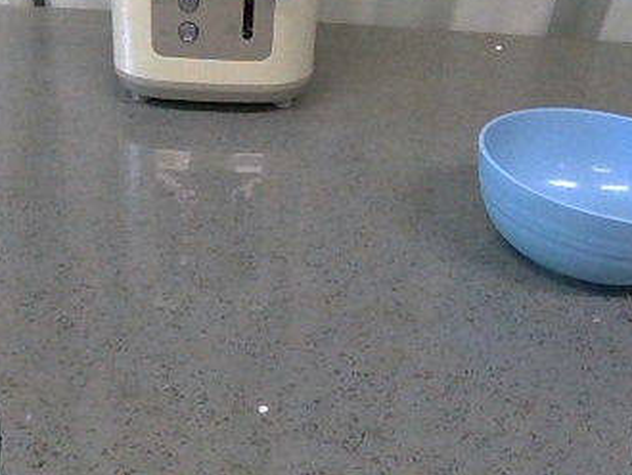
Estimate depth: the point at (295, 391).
318 millimeters

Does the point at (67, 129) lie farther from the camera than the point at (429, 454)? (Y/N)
Y

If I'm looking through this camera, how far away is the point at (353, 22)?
814 millimeters

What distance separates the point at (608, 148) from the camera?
462 millimeters

